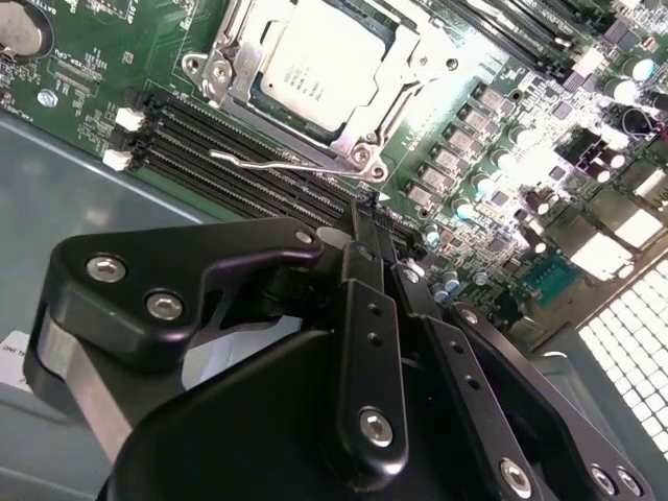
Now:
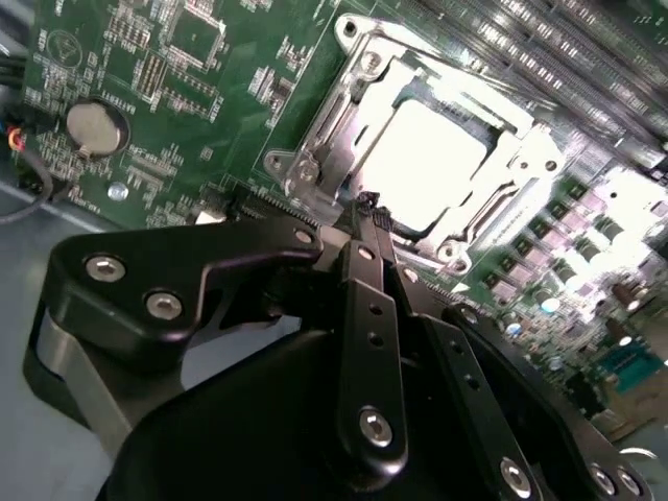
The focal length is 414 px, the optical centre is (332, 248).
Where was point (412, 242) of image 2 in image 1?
[326, 145]
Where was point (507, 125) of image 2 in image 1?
[405, 20]
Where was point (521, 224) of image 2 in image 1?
[431, 128]
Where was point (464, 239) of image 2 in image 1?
[376, 142]
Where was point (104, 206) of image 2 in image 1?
[37, 114]
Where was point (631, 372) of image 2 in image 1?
[552, 283]
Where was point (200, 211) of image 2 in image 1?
[119, 108]
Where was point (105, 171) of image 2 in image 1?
[34, 77]
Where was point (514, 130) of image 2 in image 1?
[413, 26]
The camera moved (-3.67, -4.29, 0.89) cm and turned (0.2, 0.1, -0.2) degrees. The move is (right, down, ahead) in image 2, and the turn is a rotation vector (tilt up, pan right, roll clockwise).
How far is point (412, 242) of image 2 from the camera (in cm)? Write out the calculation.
Same point in image 1: (326, 145)
Lens distortion: small
Corrected for the turn = (326, 145) rotated by (-0.2, -0.1, 0.2) degrees = (326, 147)
Shift in y = 147 - 242 = -95 px
Pixels from centre = 147 - 248 = -101 px
Depth = (focal length * move down - pixels from centre * move ahead) / shift = (414 * (-4.29) - (-101) * 0.89) / (-95) = (-1776.06 - (-89.89)) / (-95) = -1686.17 / (-95) = 17.7 cm
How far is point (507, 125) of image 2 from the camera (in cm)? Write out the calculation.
Same point in image 1: (405, 20)
Lens distortion: small
Corrected for the turn = (405, 20) rotated by (-0.2, -0.1, 0.2) degrees = (405, 22)
Shift in y = 22 - 125 = -103 px
Pixels from centre = 22 - 248 = -226 px
Depth = (focal length * move down - pixels from centre * move ahead) / shift = (414 * (-4.29) - (-226) * 0.89) / (-103) = (-1776.06 - (-201.14)) / (-103) = -1574.92 / (-103) = 15.3 cm
